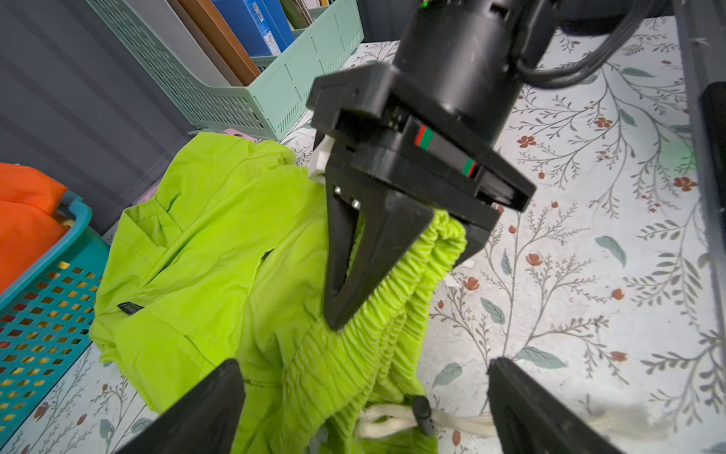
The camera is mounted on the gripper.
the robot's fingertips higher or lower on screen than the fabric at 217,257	Lower.
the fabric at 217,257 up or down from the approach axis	Down.
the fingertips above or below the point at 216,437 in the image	Above.
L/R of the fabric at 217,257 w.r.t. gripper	Left.
